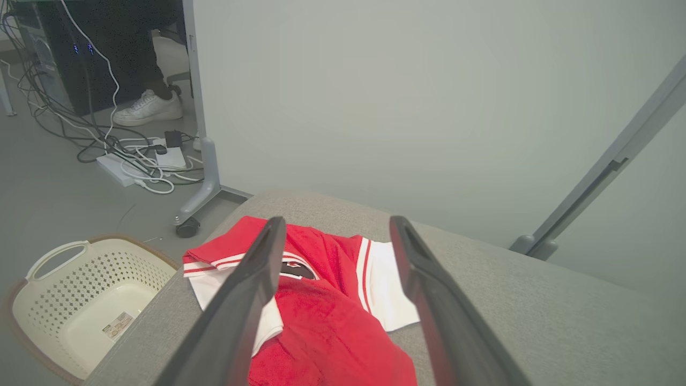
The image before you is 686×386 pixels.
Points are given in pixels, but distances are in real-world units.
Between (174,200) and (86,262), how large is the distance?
1.254 ft

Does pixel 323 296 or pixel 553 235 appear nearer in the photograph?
pixel 323 296

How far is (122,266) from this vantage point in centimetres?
58.3

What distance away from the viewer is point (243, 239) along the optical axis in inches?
11.48

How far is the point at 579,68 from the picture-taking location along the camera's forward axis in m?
0.474

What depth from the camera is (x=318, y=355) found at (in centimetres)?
21.7

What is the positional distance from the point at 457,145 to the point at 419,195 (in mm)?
165

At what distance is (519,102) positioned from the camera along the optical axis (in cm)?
53.0

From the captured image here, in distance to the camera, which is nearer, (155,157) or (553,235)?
(553,235)

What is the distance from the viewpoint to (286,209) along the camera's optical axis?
0.423m

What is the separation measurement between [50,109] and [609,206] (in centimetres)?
190.7

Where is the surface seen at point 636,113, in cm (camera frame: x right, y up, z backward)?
(58.1, 15.1, -48.9)

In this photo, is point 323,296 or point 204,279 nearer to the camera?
point 323,296

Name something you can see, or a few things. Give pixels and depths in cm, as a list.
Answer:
- basket (80,299): 53.2 cm

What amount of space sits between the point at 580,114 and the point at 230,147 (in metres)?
0.834

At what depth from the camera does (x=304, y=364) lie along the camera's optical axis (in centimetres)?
21.9

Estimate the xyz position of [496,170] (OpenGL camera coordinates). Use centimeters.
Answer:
(36.2, 4.3, -62.0)

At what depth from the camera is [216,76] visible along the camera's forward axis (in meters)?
0.637
